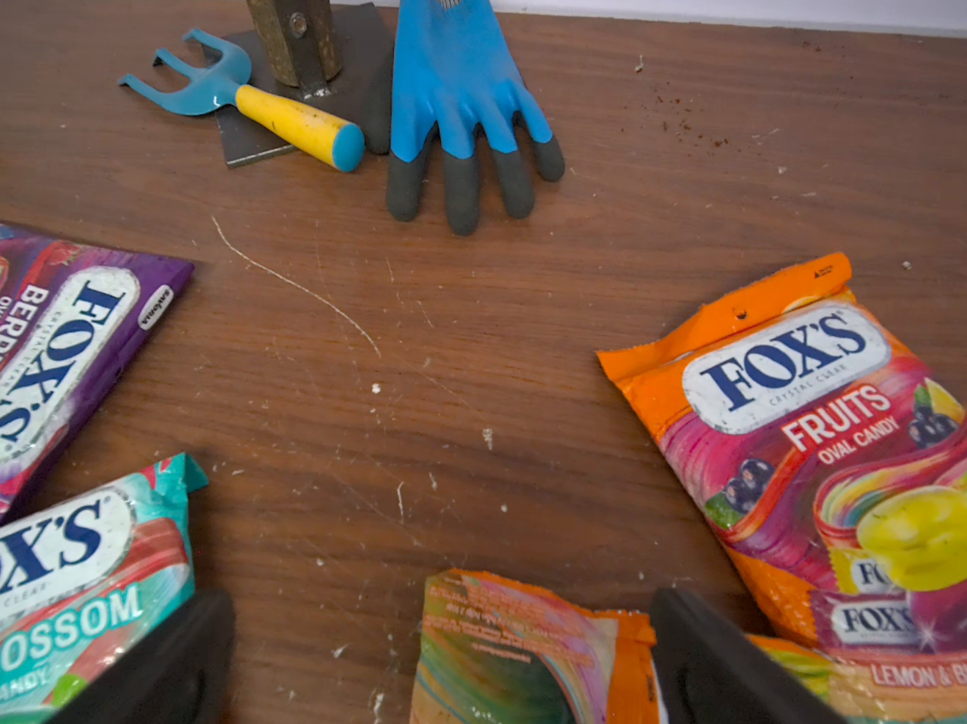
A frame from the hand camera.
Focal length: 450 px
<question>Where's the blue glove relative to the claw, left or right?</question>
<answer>right</answer>
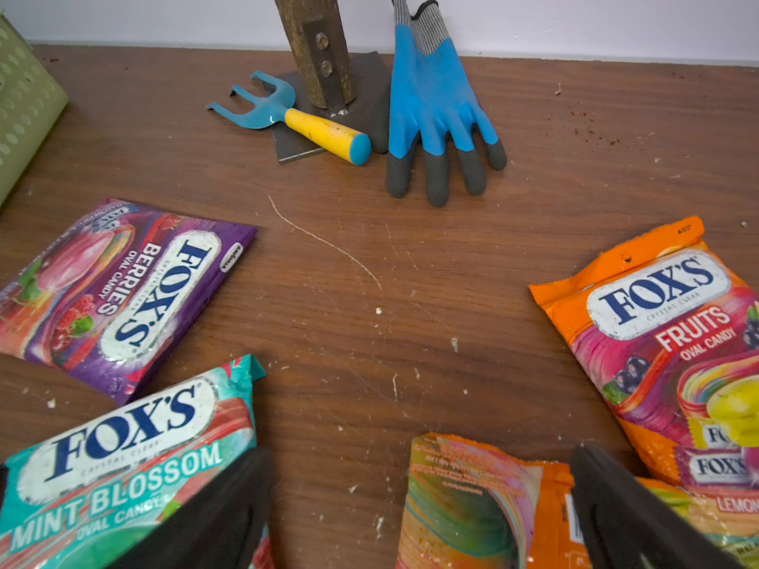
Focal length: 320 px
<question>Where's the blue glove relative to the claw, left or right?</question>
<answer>right</answer>
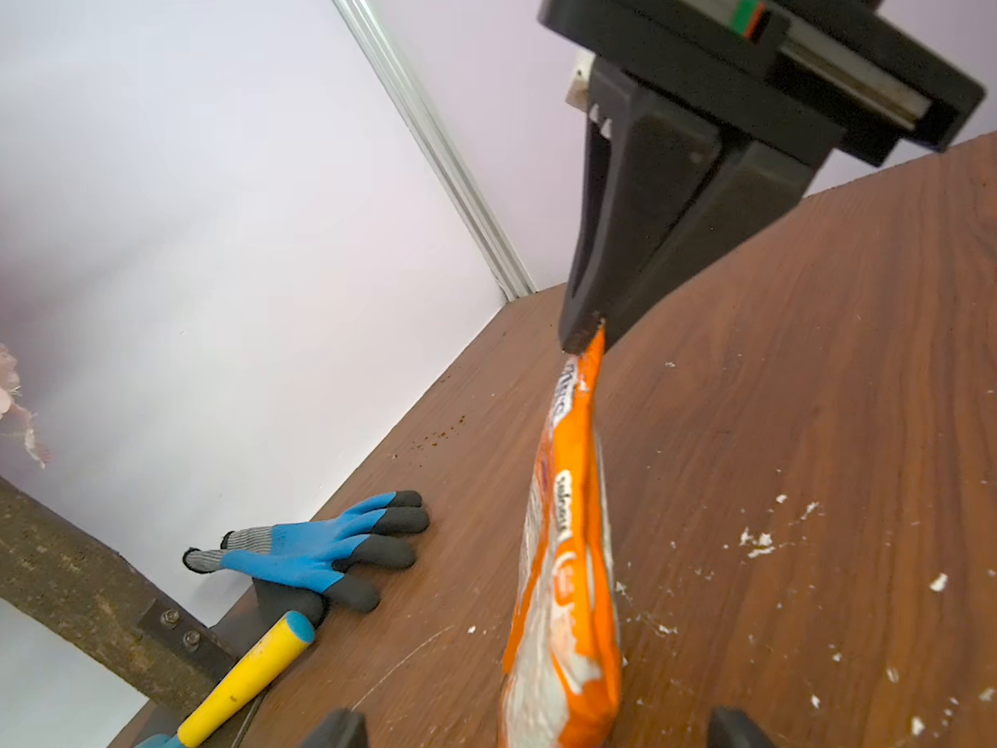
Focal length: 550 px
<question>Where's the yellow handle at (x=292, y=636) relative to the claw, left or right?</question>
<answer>left</answer>
